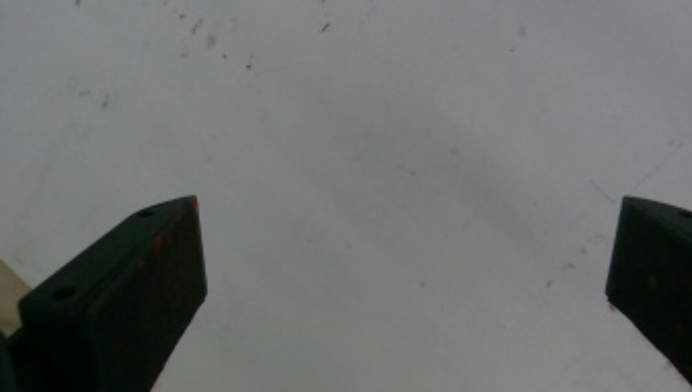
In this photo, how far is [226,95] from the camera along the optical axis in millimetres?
200

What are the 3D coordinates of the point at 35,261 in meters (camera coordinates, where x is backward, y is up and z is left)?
(-0.244, -0.035, 0.165)

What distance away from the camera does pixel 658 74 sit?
0.525 ft

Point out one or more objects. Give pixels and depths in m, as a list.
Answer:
- bare mat [391,128]: 0.186 m

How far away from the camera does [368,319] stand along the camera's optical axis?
206mm

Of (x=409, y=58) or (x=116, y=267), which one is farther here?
(x=409, y=58)

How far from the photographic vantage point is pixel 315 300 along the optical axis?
0.689 feet

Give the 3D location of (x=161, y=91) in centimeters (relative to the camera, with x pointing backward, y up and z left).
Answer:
(-20.7, 4.8, 8.5)

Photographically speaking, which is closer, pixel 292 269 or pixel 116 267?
pixel 116 267

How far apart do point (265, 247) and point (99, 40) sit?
0.405 feet

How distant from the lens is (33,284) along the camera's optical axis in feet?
0.809

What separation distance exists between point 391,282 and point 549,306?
68mm

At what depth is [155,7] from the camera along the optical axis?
20.0 cm

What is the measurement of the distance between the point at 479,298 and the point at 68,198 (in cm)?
20.7

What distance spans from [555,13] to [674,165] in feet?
0.242

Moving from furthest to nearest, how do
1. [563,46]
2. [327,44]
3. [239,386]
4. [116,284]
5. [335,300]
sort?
[239,386] → [335,300] → [327,44] → [563,46] → [116,284]

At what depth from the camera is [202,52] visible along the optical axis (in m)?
0.199

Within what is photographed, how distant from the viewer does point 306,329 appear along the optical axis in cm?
21.4
